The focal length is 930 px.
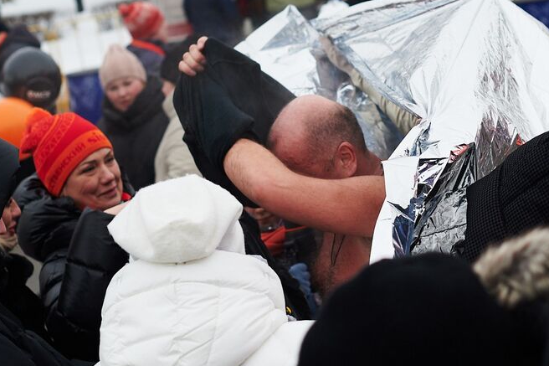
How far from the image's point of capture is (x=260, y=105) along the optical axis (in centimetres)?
266

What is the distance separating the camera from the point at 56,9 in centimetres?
3092

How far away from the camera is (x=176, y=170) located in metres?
3.99

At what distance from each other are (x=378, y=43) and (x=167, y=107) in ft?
6.84

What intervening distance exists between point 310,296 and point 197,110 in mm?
620

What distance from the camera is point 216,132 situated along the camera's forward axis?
8.15ft

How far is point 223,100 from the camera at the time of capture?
255 centimetres

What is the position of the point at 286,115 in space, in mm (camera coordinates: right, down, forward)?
(33, -184, 2549)

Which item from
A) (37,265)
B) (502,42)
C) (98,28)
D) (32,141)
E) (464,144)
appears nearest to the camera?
(464,144)

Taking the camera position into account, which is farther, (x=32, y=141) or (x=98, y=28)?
(x=98, y=28)

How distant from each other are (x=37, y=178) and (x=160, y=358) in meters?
1.90

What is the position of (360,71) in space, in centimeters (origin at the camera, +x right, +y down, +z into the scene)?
(25, -33, 274)

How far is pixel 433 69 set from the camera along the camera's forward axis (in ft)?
8.28

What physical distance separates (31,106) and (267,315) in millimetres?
3252

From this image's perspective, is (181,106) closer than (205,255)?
No

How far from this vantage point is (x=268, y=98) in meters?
2.70

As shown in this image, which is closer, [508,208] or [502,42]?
[508,208]

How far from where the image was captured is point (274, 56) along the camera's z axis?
298cm

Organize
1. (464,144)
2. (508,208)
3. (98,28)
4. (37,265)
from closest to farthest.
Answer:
(508,208), (464,144), (37,265), (98,28)

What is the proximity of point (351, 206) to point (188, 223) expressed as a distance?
22.4 inches

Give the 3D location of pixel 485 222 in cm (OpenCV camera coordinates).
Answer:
(43, 8, 187)

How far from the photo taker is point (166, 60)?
496cm

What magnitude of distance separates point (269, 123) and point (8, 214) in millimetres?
937
